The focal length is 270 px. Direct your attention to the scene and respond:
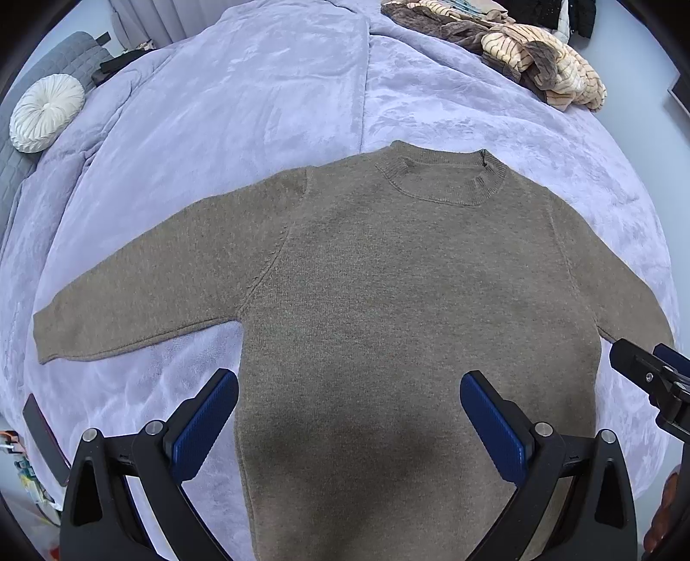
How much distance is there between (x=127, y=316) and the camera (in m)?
0.221

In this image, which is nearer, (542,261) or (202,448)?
(202,448)

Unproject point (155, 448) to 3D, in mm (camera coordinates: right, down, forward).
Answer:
(-56, 46, 54)

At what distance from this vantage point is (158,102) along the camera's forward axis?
304 millimetres

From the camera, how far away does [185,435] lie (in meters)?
0.064

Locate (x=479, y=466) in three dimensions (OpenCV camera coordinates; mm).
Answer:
(122, 157, 182)

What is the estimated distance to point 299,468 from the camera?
7.44 inches

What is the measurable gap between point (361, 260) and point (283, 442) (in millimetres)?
173

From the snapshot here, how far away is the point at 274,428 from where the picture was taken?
19.8cm

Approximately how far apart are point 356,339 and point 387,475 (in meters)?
0.124

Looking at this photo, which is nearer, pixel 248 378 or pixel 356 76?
pixel 248 378

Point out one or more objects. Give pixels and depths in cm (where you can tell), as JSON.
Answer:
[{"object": "round white cushion", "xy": [45, 112]}, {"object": "small olive-brown knit sweater", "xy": [388, 281], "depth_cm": 23.1}, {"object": "dark phone-like slab", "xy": [43, 436]}, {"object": "lilac fleece blanket", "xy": [268, 99], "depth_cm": 31.3}]

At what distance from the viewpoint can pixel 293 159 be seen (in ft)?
0.920

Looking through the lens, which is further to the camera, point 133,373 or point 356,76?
point 356,76

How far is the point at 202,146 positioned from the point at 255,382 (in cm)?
31.0

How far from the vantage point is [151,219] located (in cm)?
25.4

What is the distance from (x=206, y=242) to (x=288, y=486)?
0.248m

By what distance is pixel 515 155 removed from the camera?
0.905 ft
